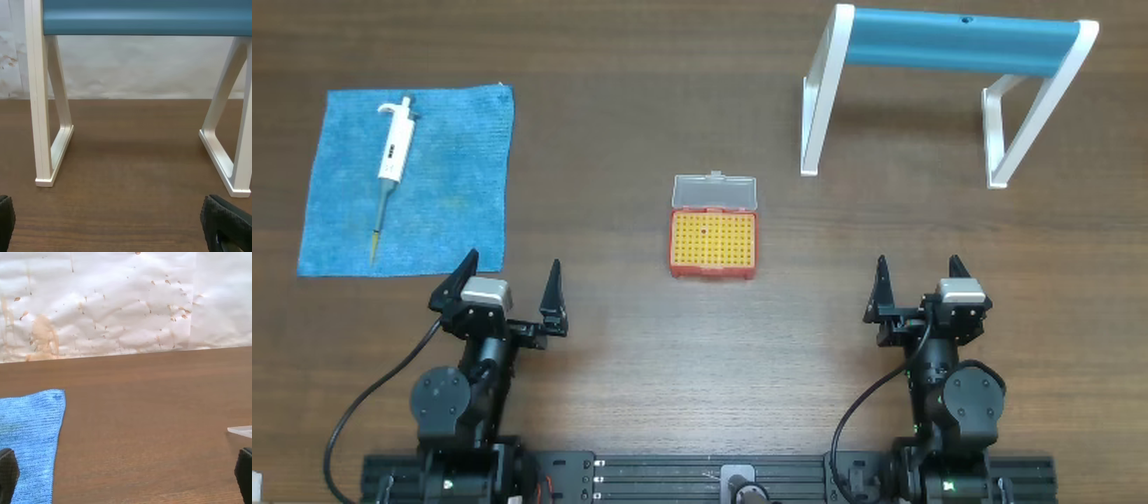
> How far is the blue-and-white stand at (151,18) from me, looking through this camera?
0.272 m
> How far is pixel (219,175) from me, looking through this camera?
0.378 m
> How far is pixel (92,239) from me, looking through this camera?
0.268 m
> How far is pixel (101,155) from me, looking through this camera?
0.412 m
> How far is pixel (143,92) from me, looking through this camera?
0.638 m
